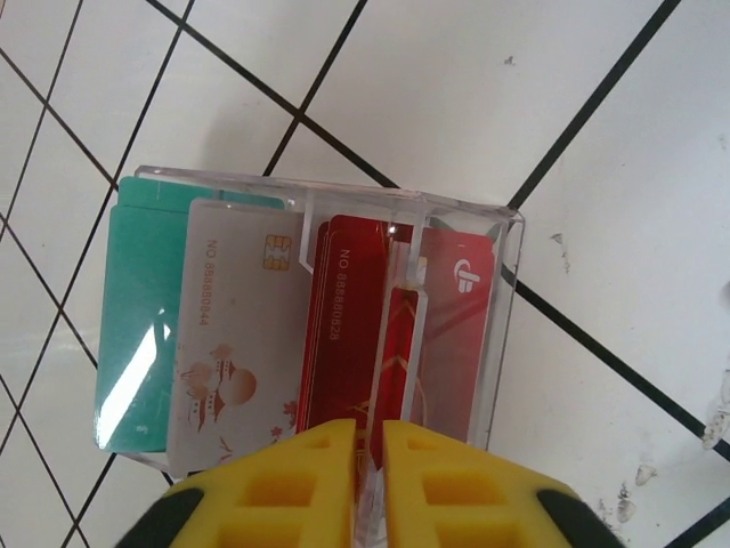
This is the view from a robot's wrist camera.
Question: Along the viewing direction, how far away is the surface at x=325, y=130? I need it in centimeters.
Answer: 18.9 centimeters

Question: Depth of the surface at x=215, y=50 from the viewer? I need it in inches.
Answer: 8.8 inches

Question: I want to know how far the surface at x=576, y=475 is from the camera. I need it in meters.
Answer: 0.142 meters

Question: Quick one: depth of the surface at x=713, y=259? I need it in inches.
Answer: 4.9 inches

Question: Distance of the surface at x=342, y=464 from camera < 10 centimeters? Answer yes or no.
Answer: yes

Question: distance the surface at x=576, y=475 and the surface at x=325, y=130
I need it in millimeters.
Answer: 157 millimeters

